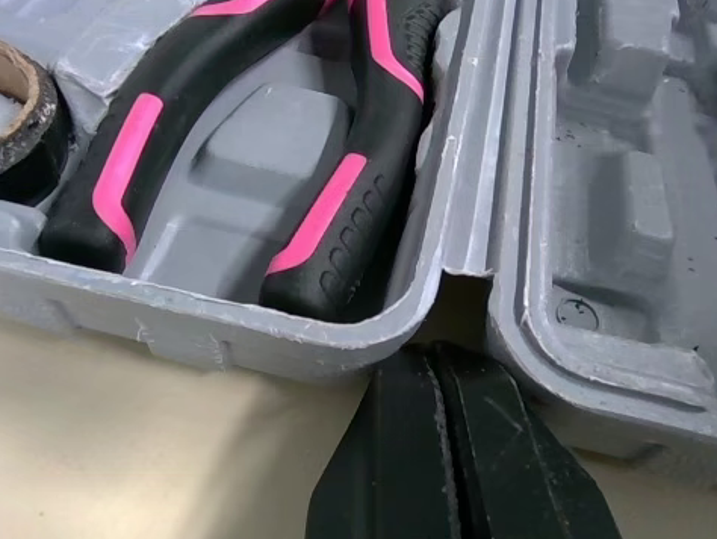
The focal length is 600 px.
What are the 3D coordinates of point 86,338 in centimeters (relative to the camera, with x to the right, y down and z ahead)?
(-4.4, 1.1, 9.7)

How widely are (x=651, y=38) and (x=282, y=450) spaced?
0.396 ft

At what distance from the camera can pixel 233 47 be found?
0.12 metres

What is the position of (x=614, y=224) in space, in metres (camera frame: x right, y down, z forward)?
(0.047, -0.008, 0.108)

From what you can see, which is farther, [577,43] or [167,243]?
[577,43]

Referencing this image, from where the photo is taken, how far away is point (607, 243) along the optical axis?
0.351 ft

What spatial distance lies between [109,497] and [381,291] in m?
0.05

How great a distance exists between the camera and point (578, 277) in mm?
105

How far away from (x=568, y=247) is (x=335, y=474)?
0.07 metres

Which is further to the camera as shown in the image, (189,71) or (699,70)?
(699,70)

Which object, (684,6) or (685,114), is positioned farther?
(684,6)

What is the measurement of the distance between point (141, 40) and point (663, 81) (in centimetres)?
12.1

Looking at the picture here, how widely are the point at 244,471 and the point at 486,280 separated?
0.05 metres

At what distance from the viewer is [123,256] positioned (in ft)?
0.30

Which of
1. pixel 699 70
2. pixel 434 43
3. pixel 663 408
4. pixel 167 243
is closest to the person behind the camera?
pixel 663 408

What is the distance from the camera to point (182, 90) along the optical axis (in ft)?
0.35

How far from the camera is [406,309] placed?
0.266ft

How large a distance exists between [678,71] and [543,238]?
0.09 m

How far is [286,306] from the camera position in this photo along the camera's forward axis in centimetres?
8.5

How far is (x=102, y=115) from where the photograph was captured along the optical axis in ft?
0.36

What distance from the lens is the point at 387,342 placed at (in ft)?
0.26

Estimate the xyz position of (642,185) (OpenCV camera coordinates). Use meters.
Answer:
(0.054, -0.016, 0.113)

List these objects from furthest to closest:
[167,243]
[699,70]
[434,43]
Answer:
[699,70]
[434,43]
[167,243]
